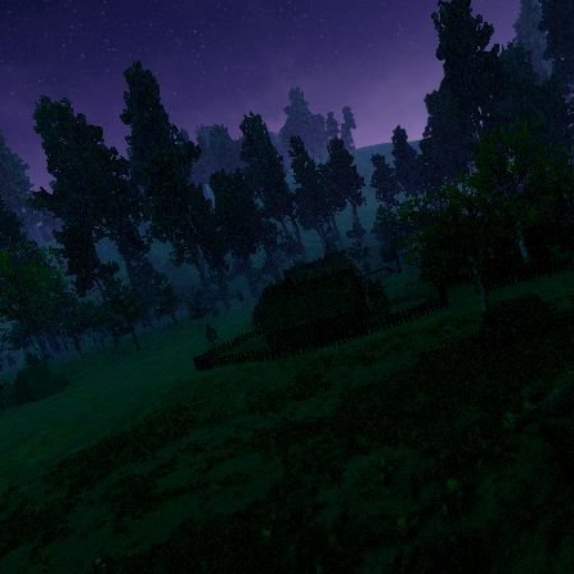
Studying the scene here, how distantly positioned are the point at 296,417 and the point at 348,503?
14.8m

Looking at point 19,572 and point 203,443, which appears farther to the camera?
point 203,443

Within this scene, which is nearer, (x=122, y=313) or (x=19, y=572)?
(x=19, y=572)

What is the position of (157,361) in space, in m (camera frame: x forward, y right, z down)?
(67.49, -21.04, 12.14)

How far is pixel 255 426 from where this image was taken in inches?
1097

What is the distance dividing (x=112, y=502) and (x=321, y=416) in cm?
1225

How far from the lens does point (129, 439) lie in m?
32.9

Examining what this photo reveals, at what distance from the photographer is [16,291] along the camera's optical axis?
64151 mm

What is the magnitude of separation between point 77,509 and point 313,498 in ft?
54.8

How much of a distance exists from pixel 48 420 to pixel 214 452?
3418 centimetres

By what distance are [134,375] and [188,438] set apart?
37332 mm

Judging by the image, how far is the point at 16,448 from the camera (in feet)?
134

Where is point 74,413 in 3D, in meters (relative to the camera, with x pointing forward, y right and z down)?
(48.34, -24.73, 14.79)

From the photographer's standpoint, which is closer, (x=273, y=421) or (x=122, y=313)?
(x=273, y=421)

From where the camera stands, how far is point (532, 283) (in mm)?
41242

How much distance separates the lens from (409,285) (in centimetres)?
6589

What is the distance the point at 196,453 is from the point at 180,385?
51.3 feet

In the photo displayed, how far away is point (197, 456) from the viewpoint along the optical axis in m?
25.0

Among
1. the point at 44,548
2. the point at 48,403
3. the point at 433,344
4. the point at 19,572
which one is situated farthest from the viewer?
the point at 48,403

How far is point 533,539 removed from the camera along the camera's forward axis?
613 centimetres

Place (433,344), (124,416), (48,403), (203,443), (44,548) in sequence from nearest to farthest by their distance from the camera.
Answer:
(44,548), (203,443), (433,344), (124,416), (48,403)

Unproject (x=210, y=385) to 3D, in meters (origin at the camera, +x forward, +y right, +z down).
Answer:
(37.84, -7.00, 9.07)

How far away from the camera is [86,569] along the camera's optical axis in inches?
637
